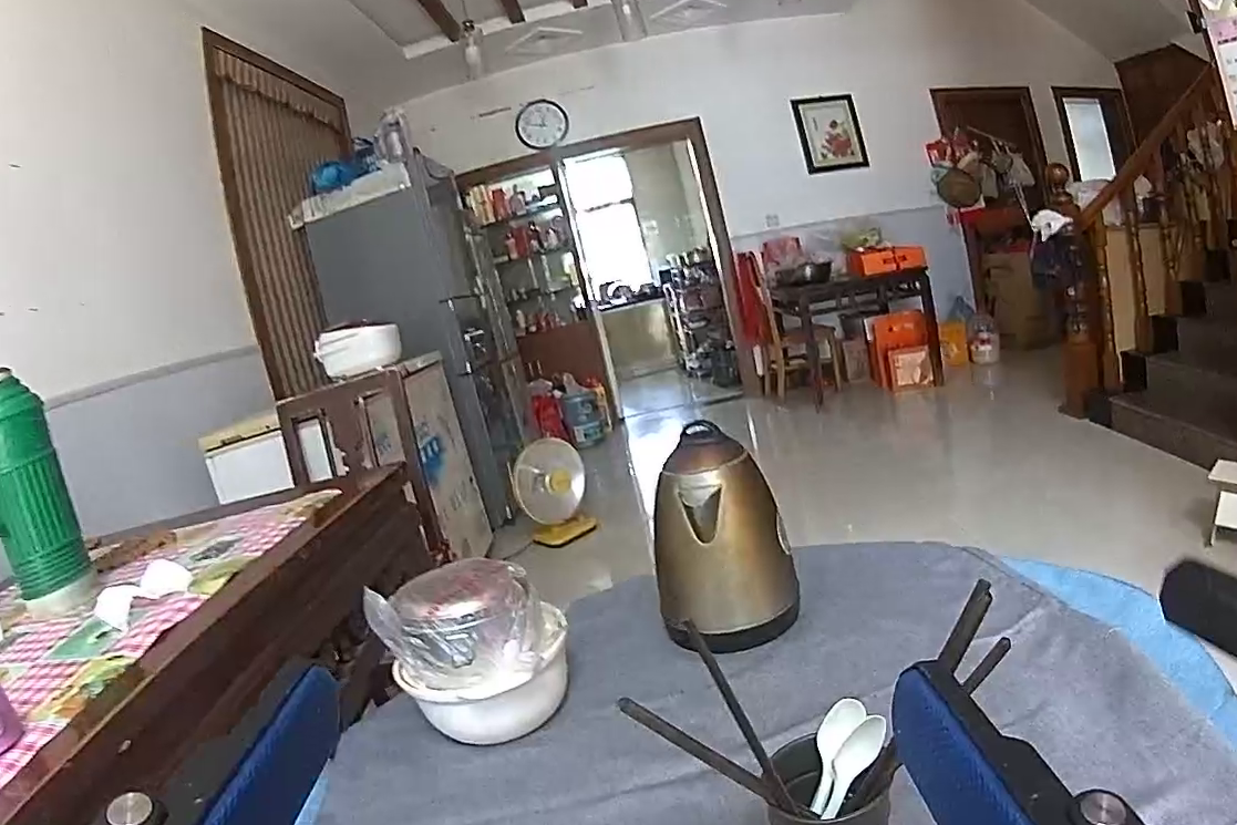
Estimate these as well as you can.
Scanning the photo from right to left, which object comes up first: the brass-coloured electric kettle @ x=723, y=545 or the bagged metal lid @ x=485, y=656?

The brass-coloured electric kettle

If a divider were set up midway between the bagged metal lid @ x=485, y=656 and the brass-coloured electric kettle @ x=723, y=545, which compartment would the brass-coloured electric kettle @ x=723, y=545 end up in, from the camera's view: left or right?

Right

